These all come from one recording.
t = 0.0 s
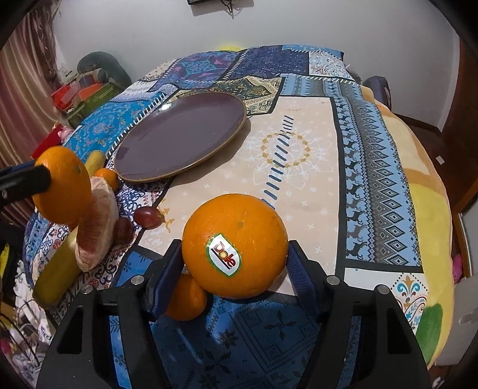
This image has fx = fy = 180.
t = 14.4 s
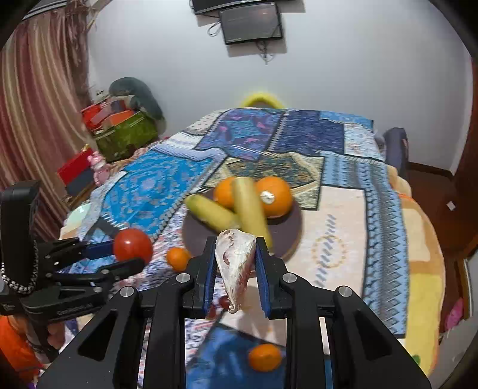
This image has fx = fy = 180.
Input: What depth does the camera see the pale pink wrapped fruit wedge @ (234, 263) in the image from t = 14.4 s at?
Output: approx. 10.1cm
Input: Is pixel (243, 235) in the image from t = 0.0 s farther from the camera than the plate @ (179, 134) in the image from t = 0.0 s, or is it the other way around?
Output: the plate @ (179, 134) in the image from t = 0.0 s
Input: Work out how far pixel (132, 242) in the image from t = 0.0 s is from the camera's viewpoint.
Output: approx. 14.9cm
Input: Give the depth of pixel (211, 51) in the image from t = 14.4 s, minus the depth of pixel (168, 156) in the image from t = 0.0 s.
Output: 80.6cm
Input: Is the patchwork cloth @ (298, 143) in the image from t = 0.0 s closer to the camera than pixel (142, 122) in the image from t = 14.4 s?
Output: yes
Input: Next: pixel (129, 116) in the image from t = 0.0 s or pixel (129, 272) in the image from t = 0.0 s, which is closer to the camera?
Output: pixel (129, 272) in the image from t = 0.0 s
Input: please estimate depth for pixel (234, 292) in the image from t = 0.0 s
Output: approx. 9.0cm
